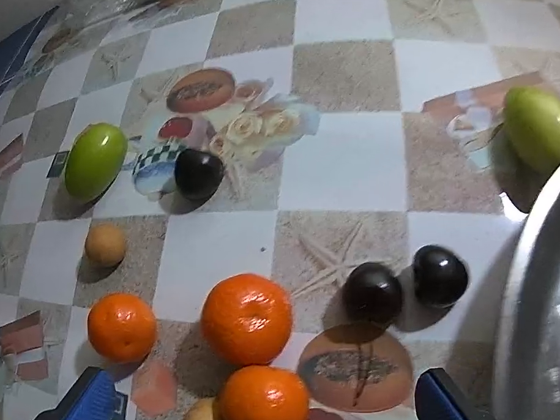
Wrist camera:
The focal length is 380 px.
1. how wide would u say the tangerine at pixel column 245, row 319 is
Best guess: 38 mm.
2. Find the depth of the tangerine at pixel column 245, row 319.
Roughly 151 mm from the viewpoint.
